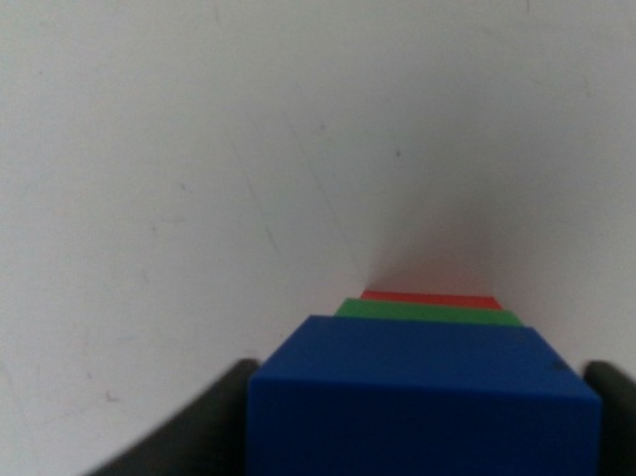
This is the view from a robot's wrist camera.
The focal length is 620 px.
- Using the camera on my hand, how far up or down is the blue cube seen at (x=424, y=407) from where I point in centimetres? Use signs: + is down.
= -1.6
